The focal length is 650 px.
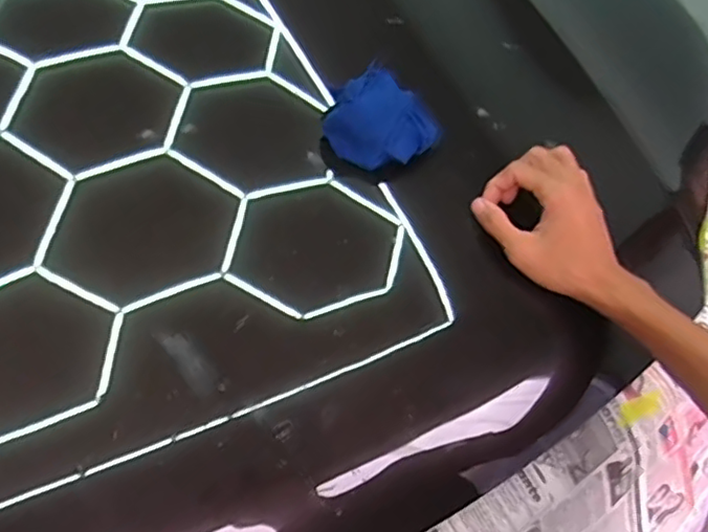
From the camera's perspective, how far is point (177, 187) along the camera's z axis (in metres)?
1.547

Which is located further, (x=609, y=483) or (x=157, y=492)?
(x=609, y=483)

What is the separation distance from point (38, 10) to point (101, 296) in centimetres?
92.8

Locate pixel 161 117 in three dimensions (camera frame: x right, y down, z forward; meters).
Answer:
(-0.494, -0.381, 1.660)

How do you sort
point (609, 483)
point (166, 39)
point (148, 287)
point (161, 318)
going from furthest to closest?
1. point (166, 39)
2. point (148, 287)
3. point (161, 318)
4. point (609, 483)

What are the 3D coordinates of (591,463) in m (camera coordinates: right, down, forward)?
(0.197, 0.164, 0.537)

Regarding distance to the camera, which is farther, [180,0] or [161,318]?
[180,0]

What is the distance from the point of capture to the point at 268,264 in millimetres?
1563

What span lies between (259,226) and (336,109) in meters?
0.983

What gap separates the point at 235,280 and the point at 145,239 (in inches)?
11.67

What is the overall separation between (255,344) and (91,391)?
346mm

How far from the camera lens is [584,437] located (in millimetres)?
536

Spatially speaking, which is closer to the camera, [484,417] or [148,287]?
[484,417]

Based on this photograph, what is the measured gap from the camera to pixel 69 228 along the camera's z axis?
1551mm

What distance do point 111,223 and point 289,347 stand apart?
1.754 feet

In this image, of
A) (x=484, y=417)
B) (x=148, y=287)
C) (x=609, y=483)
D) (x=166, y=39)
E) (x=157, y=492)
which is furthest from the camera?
(x=166, y=39)

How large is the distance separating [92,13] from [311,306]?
1.113 metres

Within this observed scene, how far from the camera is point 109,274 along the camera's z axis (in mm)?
1560

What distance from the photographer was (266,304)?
142.4 centimetres

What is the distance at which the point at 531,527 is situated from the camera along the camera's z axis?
1.710 ft

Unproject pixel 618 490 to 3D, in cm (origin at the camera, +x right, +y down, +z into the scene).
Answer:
(23.3, 19.8, 56.9)

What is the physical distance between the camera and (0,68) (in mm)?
1781

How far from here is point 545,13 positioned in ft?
2.638
